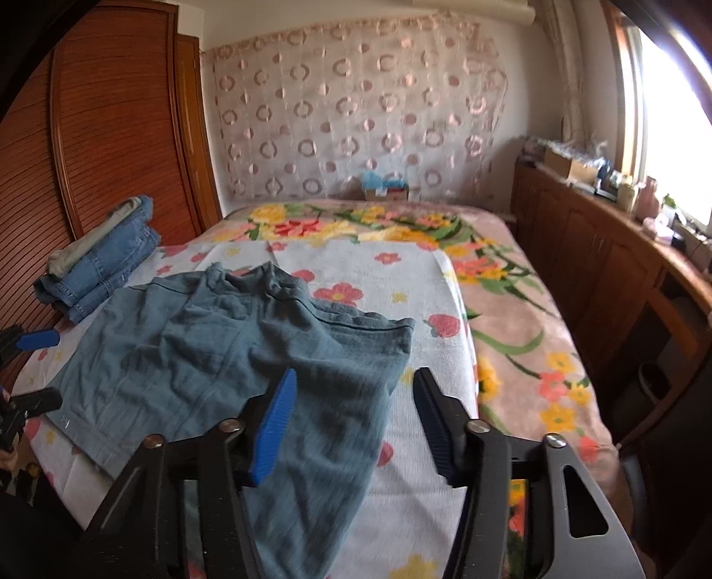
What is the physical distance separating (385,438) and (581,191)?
160.9cm

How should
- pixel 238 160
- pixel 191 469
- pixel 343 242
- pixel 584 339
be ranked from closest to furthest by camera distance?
pixel 191 469 → pixel 343 242 → pixel 584 339 → pixel 238 160

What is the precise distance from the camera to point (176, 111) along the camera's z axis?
900 mm

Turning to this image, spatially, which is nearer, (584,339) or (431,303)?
(431,303)

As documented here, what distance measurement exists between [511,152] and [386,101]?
0.999 metres

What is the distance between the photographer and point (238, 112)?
5.540 ft

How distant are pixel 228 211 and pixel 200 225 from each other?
1139mm

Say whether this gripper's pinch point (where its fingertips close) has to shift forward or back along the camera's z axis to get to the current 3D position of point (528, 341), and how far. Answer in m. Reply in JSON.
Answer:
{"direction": "forward", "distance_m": 0.386}

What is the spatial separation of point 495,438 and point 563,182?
1.716 m

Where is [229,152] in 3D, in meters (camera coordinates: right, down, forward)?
(-1.024, -1.277, 1.916)

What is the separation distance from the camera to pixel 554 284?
1.342 meters

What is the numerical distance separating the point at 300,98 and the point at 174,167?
3.779 feet

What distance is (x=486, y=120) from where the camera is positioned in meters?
1.542

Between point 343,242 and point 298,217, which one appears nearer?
point 343,242

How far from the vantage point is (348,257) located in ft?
1.352

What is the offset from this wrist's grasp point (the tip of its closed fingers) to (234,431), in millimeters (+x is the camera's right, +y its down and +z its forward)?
(-35, -1, -59)

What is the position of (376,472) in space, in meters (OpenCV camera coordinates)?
(0.015, 0.111, 0.166)

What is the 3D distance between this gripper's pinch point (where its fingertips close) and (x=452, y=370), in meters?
0.139

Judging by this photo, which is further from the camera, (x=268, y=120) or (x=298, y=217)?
(x=268, y=120)

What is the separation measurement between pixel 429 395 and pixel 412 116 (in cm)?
210.3

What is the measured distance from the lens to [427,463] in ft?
0.557

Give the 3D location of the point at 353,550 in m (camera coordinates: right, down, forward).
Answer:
(0.000, 0.149, 0.126)

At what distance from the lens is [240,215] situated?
1.337m

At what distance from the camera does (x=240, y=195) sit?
7.090 ft

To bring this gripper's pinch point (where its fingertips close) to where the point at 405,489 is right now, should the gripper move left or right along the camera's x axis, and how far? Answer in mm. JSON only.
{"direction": "right", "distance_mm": 33}

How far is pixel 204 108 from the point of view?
1648mm

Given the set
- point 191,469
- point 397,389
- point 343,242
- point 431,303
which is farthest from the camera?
point 343,242
